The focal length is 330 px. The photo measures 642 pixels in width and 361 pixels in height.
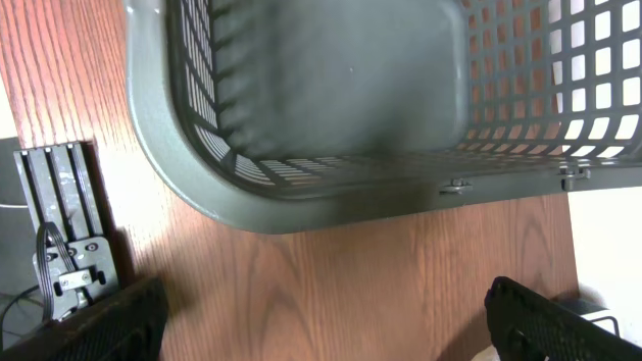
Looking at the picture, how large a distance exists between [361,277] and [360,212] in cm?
33.2

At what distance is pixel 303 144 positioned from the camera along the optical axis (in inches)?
16.55

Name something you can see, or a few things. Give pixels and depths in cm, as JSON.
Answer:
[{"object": "basket", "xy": [300, 204], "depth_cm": 17.7}]

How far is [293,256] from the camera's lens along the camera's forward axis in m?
0.46

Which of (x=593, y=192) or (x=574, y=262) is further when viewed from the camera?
(x=574, y=262)

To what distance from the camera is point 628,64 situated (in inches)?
12.50

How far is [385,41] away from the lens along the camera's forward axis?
1.497ft

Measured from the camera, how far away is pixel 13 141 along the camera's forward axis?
0.36 m

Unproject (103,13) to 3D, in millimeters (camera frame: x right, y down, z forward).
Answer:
(-250, -192, 379)

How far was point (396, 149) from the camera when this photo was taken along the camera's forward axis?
46.2 centimetres

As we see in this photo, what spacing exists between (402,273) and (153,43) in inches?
18.33

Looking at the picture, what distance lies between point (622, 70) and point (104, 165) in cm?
55.5

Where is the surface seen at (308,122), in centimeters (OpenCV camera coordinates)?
(-1.6, -7.3, 42.3)

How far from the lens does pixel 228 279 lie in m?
0.43

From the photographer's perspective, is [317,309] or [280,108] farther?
[317,309]

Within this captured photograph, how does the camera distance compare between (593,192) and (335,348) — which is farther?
(593,192)

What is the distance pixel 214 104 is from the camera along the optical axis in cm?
35.8

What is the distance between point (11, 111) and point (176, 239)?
22.1 centimetres
